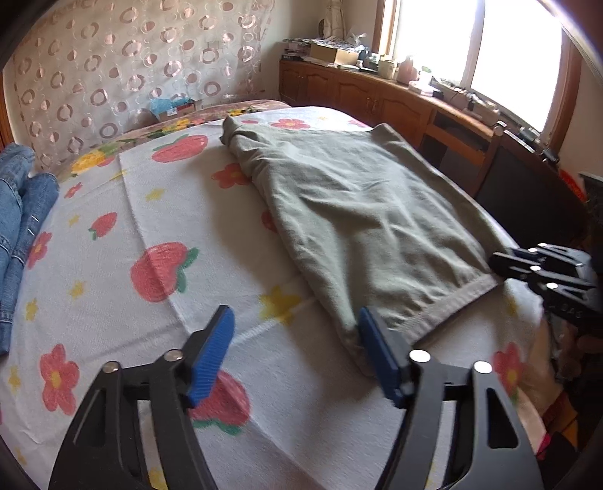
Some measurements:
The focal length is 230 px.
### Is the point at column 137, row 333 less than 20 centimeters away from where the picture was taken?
yep

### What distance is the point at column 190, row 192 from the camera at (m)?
approximately 0.188 meters

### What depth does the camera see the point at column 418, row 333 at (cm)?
approximately 11.3 centimeters

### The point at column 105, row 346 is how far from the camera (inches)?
approximately 3.8 inches

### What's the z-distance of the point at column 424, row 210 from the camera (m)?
approximately 0.175 meters

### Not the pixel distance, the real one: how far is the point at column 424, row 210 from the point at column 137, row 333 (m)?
approximately 0.227 meters

